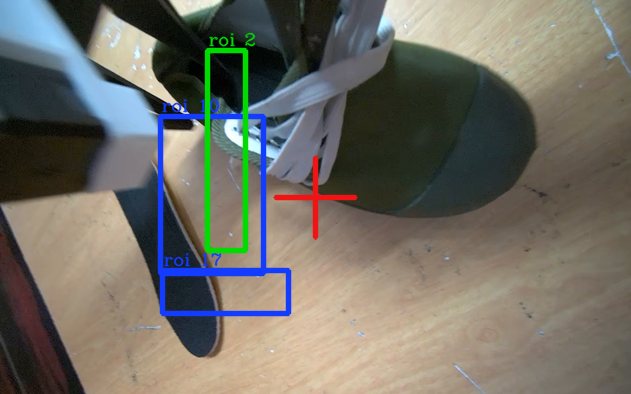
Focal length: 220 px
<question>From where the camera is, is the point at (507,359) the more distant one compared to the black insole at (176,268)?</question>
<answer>nope</answer>
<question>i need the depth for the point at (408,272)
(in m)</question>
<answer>The point at (408,272) sits about 0.17 m away.</answer>
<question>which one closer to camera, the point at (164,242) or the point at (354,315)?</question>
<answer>The point at (354,315) is in front.</answer>
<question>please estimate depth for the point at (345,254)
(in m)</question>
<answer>The camera is 0.19 m from the point at (345,254).</answer>
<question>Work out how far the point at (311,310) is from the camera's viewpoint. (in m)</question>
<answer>Somewhere near 0.20 m.</answer>
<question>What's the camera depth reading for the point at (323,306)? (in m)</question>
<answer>The camera is 0.20 m from the point at (323,306).</answer>
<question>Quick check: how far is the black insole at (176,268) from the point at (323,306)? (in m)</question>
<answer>Around 0.17 m, point to point.</answer>
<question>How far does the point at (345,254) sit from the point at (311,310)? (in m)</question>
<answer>They're about 0.06 m apart.</answer>
